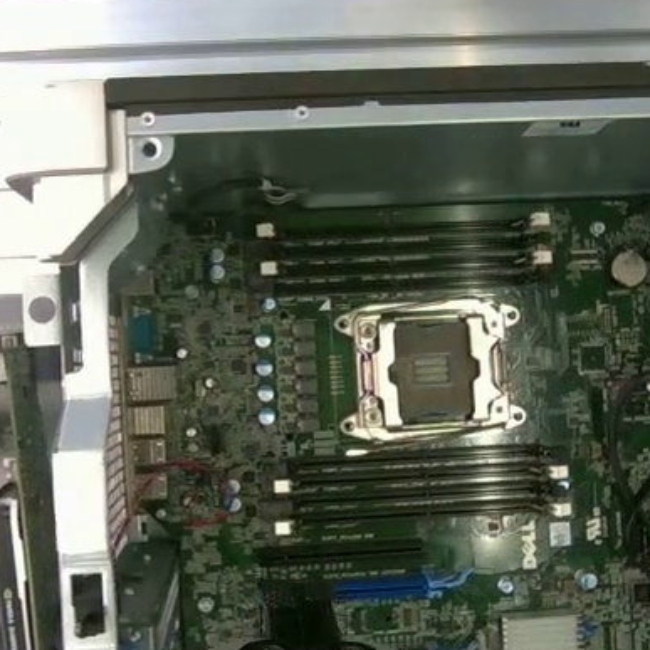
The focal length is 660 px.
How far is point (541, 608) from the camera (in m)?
0.362
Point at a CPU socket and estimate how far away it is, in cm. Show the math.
Pixel: (429, 356)
Endpoints: (425, 302), (434, 435)
Span in pixels = sqrt((434 - 425)^2 + (435 - 302)^2) = 133 px
Actual span: about 7.2 cm
Distance = focal length * actual span / span in pixels = 660 * 7.2 / 133 = 35.7 cm
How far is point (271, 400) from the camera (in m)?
0.359
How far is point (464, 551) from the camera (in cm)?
36.2
